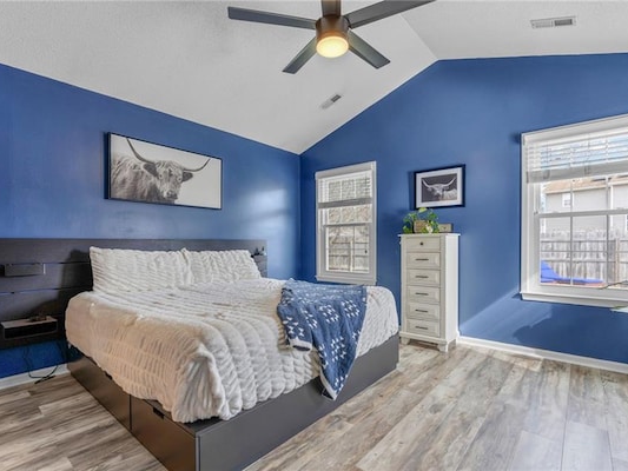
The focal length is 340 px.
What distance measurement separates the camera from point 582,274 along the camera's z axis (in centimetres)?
333

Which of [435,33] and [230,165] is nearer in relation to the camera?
[435,33]

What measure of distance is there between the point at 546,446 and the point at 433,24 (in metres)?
3.36

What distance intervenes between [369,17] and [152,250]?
2.83m

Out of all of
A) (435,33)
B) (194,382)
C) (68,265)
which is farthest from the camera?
(435,33)

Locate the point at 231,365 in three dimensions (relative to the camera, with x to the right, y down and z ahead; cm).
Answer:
(-39, 61, 157)

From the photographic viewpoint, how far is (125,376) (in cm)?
181

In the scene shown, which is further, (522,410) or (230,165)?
(230,165)

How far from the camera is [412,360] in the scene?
10.8 feet

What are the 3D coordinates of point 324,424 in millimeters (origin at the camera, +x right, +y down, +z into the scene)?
(60, 1167, 2112)

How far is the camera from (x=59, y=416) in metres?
2.11

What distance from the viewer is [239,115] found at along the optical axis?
159 inches

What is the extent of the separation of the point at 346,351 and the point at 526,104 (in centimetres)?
307

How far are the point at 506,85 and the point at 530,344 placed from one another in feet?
8.58

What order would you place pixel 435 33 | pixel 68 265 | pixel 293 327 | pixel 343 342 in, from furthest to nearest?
pixel 435 33 → pixel 68 265 → pixel 343 342 → pixel 293 327

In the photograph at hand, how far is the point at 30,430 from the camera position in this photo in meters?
1.94

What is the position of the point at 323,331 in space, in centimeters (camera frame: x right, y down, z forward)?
(5, 59, 209)

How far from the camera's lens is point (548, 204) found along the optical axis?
3.49 m

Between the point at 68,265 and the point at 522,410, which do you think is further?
the point at 68,265

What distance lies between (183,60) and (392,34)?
2.03m

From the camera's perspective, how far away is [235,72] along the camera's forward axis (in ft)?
11.0

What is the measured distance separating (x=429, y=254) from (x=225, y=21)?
9.55 feet

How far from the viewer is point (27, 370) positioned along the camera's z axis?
2.65 meters
